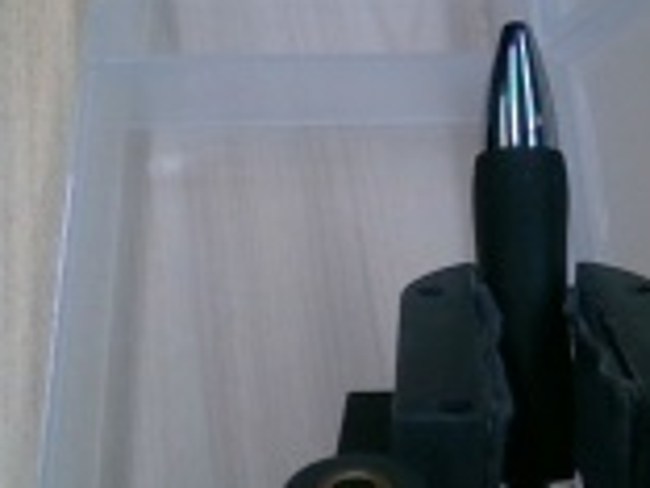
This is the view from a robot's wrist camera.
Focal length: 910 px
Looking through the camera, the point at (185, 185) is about 15.9cm away.
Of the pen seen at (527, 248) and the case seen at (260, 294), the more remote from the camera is the case.
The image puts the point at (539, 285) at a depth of 9.5cm.
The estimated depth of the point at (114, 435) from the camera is 14.2cm.
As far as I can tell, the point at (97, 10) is 17.5cm from the camera.
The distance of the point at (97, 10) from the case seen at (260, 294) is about 6.4cm.
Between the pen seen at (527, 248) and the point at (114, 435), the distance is 7.7cm.
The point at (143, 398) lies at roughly 14.4cm from the camera.
